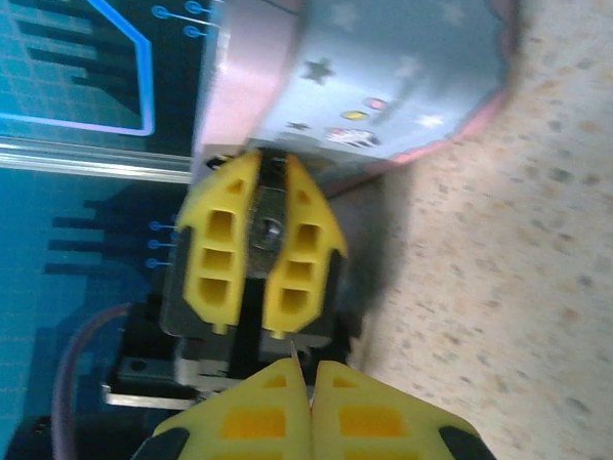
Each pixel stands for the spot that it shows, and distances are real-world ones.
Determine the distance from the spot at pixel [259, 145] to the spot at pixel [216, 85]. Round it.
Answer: 2in
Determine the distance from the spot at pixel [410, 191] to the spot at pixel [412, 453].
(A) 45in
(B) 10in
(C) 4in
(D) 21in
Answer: C
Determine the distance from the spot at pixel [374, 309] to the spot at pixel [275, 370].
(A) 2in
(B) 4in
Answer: B
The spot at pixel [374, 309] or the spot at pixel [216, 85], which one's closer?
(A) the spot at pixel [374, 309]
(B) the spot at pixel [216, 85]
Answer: B
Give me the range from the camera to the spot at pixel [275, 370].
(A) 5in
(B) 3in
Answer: B
